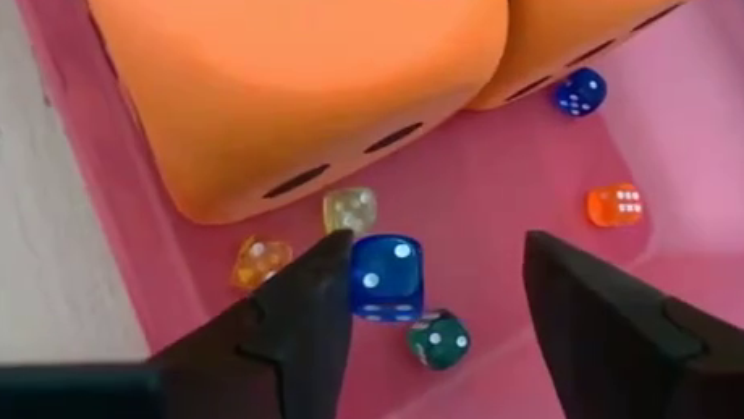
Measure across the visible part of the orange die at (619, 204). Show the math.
Physical size: about 2.1 cm
Opposite edges: (587, 204), (641, 204)
Size in pixels = 641 - 587 = 54 px
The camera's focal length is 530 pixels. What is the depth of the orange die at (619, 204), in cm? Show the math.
Depth = focal length * physical size / size in pixels = 530 * 2.1 / 54 = 20.6 cm
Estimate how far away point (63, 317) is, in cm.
13.2
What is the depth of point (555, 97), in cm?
20.1
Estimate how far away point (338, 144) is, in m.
0.103
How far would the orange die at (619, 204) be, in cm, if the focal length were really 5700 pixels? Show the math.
Depth = focal length * physical size / size in pixels = 5700 * 2.1 / 54 = 221.7 cm
